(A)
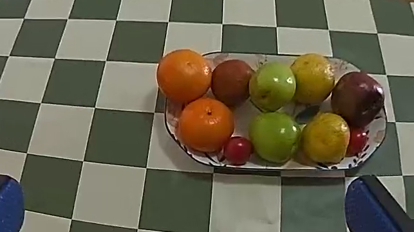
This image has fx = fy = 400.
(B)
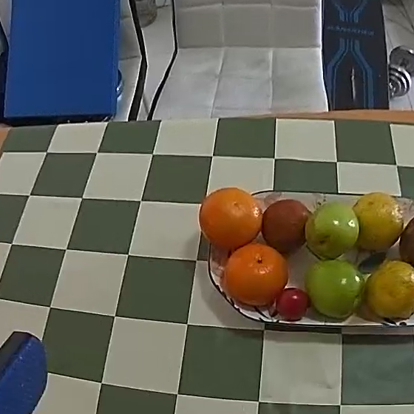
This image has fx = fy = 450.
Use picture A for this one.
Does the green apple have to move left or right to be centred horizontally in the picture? Left
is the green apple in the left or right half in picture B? Right
